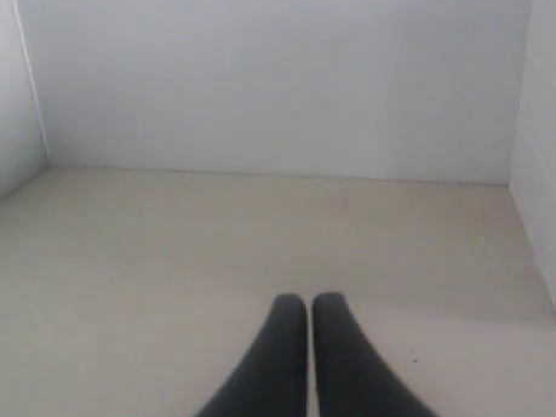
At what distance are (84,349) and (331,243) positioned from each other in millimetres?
234

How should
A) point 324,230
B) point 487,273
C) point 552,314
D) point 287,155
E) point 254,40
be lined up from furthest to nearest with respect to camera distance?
point 287,155
point 254,40
point 324,230
point 487,273
point 552,314

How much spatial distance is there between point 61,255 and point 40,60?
267mm

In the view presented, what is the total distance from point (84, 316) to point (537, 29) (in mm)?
470

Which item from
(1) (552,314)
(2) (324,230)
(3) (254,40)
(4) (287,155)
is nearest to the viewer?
(1) (552,314)

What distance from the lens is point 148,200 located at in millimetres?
664

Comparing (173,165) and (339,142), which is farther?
(173,165)

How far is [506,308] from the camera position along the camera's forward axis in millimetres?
465

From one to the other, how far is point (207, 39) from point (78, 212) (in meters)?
0.231

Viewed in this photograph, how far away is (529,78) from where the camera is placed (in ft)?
1.856

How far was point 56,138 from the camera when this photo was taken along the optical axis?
0.750m

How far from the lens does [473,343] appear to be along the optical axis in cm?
43.1

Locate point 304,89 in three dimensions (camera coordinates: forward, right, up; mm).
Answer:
(651, 29, 132)

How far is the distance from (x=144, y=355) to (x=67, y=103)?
0.399 m

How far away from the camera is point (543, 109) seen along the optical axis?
0.512 metres

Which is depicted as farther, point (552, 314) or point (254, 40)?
point (254, 40)

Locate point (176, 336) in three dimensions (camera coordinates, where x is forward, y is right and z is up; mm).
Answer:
(453, -75, -95)

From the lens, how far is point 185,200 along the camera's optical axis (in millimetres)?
660

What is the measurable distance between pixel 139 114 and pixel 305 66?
210mm

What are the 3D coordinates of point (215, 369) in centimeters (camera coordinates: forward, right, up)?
(42.1, -4.3, -11.0)

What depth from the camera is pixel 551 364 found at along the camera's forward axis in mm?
409

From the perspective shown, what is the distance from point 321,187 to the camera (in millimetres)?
673

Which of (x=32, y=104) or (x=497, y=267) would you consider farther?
(x=32, y=104)
